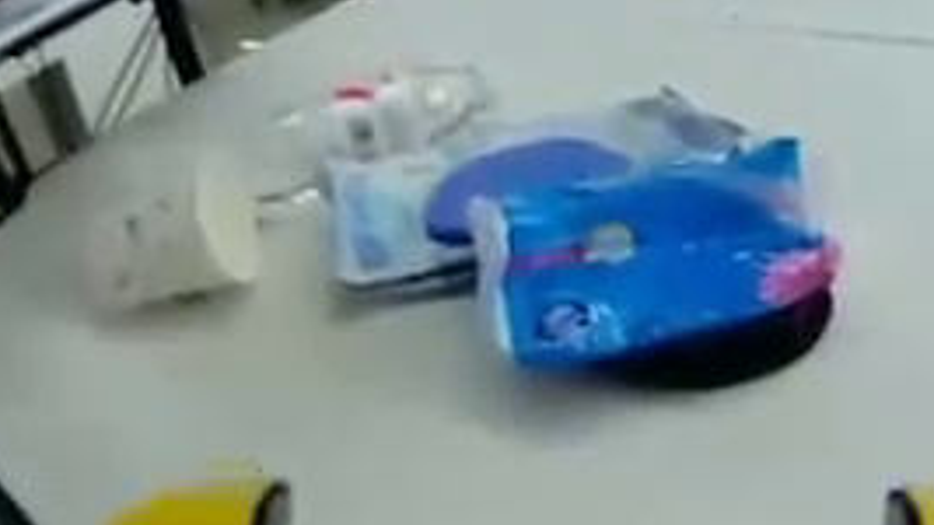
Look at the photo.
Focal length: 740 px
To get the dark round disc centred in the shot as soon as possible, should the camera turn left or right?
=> Right
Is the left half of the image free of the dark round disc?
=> Yes
